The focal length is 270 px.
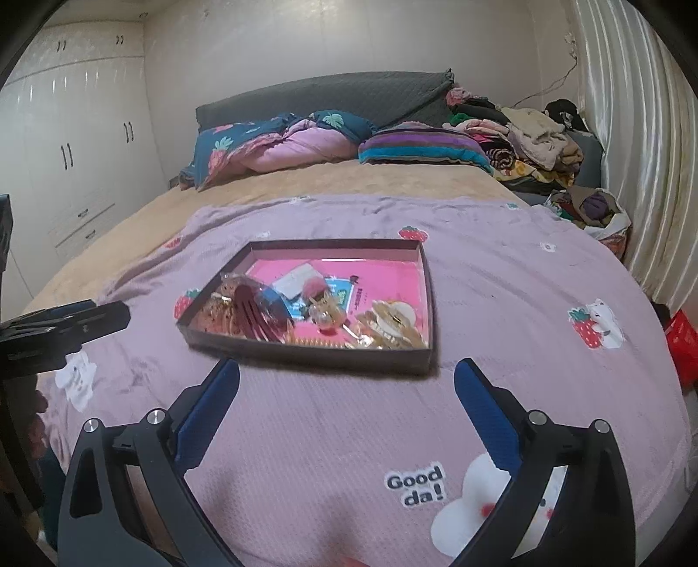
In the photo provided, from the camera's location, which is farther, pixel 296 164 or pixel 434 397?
pixel 296 164

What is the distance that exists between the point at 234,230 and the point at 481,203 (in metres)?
0.62

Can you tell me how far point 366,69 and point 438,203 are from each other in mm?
1836

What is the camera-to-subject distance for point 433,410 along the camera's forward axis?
8.49 inches

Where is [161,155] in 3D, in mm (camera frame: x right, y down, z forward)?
(-2014, -1418, 2134)

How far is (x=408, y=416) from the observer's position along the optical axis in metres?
0.21

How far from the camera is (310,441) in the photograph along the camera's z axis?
0.20m

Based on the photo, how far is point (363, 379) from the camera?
254 mm

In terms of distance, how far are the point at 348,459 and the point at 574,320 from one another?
33.0 cm

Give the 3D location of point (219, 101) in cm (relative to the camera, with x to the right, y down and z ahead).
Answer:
(-112.3, -163.2, 175.3)

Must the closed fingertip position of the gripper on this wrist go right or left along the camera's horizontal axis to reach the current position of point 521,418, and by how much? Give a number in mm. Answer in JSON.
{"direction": "right", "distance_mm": 53}

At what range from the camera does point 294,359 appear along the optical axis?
26.8 cm

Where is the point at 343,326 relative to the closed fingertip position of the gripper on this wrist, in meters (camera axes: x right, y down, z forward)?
(-0.005, 0.011, 0.188)

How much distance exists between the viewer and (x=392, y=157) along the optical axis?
1.10 metres

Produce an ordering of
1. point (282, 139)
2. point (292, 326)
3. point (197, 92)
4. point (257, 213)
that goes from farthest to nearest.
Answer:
point (197, 92) > point (282, 139) > point (257, 213) > point (292, 326)

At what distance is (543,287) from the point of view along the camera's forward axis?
32.2cm

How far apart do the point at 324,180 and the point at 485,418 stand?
0.98m

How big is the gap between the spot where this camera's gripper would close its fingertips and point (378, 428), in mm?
122

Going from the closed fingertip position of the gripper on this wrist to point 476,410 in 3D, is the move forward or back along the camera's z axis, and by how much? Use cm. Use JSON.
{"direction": "back", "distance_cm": 4.4}

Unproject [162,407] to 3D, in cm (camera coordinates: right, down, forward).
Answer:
(-20.9, 13.7, 22.8)

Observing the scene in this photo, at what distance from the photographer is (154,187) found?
216.7 cm

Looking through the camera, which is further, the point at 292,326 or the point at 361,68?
the point at 361,68

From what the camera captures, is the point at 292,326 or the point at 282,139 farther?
the point at 282,139

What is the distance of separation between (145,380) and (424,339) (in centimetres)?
34.4

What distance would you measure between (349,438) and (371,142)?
1.24 metres

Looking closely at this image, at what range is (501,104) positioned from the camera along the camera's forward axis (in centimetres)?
152.1

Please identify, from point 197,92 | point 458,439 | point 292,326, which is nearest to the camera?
point 458,439
